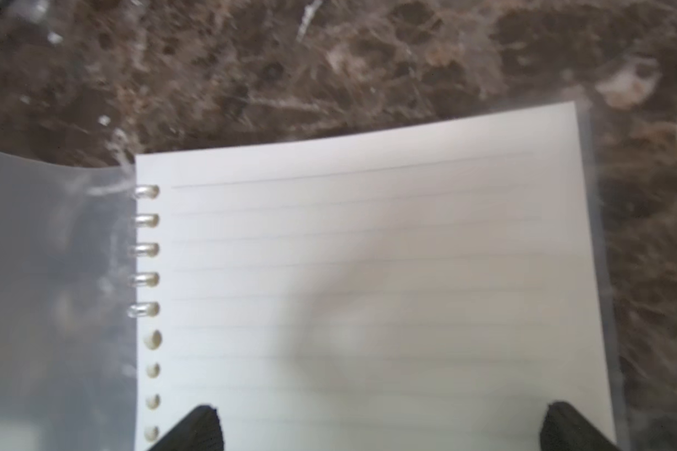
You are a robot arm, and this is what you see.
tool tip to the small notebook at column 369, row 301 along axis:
0.032 metres
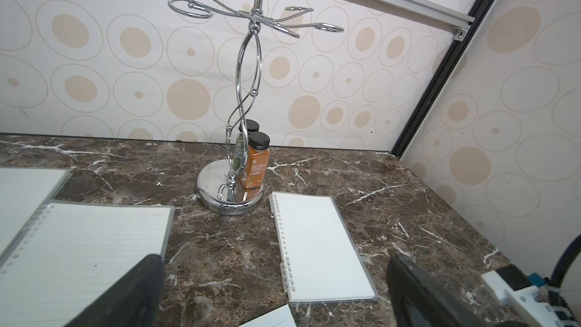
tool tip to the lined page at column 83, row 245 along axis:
0.161 metres
